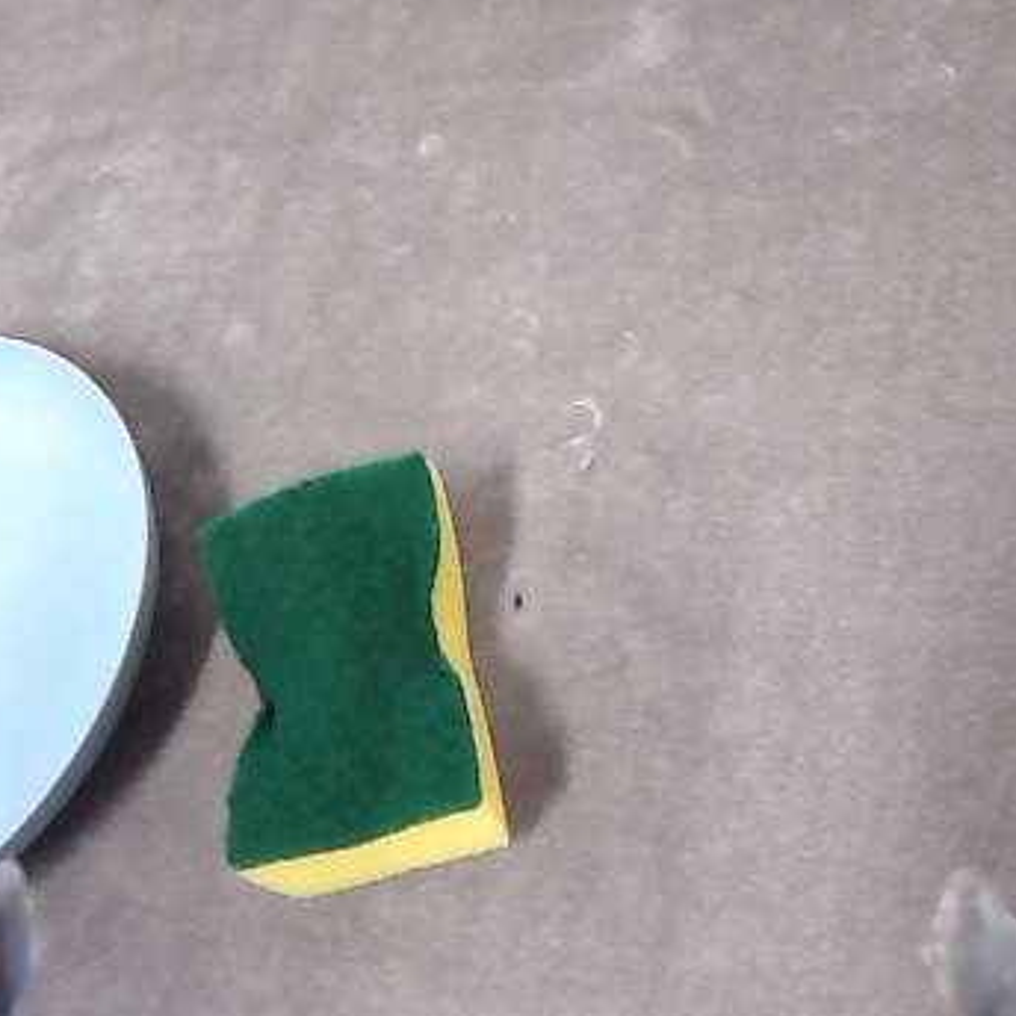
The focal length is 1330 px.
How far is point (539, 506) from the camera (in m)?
0.361
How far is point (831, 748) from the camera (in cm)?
30.8
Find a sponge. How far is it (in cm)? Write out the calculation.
Pixel: (364, 784)
Endpoints: (303, 482), (374, 877)
Apparent span = sqrt((374 - 303)^2 + (877 - 482)^2) = 401 px
True span: about 10.3 cm
Distance from the camera = focal length * true span / apparent span = 1330 * 10.3 / 401 = 34.2 cm
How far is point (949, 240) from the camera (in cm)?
34.4
